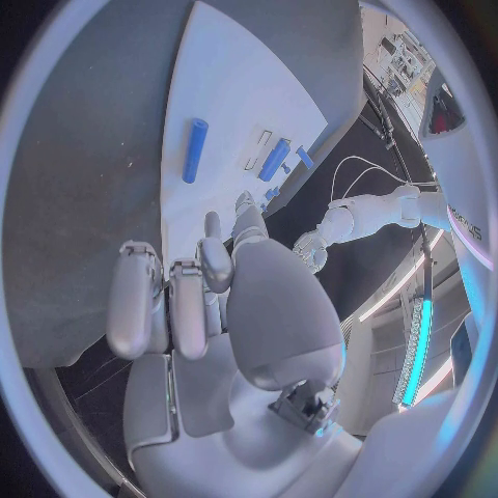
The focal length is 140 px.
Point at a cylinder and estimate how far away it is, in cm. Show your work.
Location: (194, 150)
Endpoints: (185, 181), (201, 120)
Span in pixels = sqrt((201 - 185)**2 + (181 - 120)**2) = 63 px
Physical span ~ 4.9 cm
Distance from the camera = focal length * physical span / span in pixels = 140 * 4.9 / 63 = 10.9 cm
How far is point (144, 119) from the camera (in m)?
0.07
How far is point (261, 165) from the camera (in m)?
0.20
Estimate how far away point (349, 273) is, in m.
0.76
